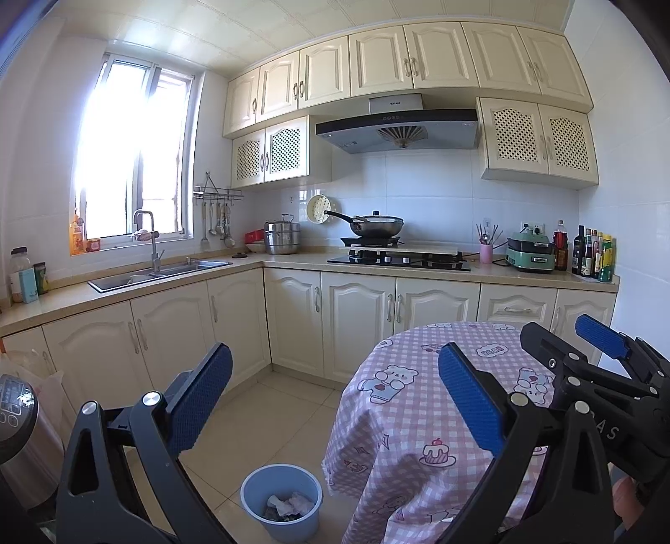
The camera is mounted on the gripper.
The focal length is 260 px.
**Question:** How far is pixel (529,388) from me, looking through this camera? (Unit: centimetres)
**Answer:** 35 cm.

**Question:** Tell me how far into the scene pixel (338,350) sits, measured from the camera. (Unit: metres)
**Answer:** 1.42 m.

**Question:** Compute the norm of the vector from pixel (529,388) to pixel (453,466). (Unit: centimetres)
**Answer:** 25 cm.

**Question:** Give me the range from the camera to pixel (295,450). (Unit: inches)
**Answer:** 39 in.

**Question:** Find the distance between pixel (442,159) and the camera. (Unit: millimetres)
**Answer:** 1503 mm.

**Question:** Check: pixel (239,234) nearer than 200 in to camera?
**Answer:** Yes.

